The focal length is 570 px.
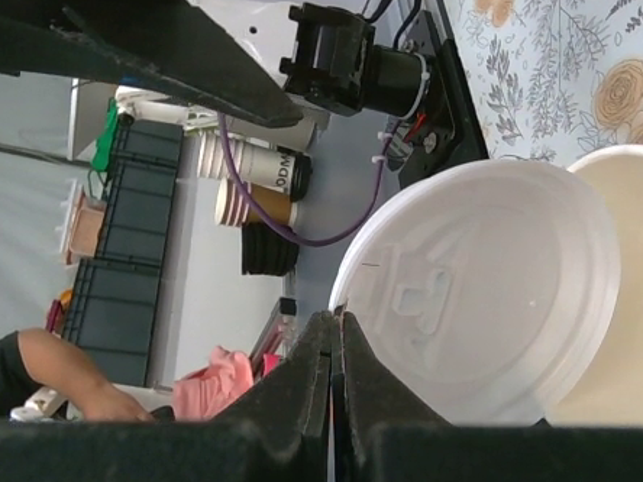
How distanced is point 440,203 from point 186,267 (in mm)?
2586

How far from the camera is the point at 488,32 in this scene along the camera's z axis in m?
0.47

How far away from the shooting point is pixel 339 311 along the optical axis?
0.14 meters

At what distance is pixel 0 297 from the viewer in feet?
8.57

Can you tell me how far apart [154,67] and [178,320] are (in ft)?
7.96

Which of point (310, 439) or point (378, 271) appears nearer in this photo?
point (310, 439)

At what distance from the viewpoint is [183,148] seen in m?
3.03

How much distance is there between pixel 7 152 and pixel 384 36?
2.92m

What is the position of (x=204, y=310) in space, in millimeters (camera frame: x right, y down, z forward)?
(-518, 311, 2552)

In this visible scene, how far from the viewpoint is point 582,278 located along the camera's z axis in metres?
0.16

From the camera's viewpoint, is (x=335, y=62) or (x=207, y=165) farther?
(x=207, y=165)

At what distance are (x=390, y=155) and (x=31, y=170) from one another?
2.90 metres

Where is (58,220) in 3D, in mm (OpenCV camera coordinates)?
(-1325, -101, 2903)

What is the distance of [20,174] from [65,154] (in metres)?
0.25

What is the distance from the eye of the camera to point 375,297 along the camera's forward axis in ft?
0.49

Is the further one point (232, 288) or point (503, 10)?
point (232, 288)

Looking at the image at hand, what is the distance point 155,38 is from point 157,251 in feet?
8.37

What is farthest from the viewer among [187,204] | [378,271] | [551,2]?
[187,204]

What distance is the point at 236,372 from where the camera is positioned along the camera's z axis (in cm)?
106.7

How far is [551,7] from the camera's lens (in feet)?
1.29

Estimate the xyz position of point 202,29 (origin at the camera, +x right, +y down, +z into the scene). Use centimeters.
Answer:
(-4.1, -7.3, 19.8)

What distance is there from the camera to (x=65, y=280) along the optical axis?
2.73 m

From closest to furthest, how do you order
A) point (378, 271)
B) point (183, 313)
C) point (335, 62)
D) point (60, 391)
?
1. point (378, 271)
2. point (335, 62)
3. point (60, 391)
4. point (183, 313)
